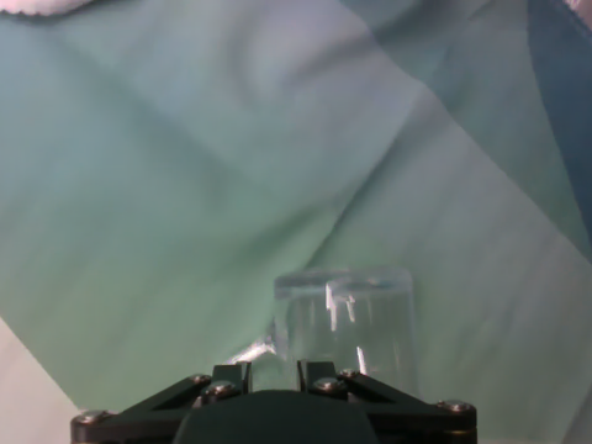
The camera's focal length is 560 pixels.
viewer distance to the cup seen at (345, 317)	335 mm
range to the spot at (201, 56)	315 mm
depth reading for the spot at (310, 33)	331 mm
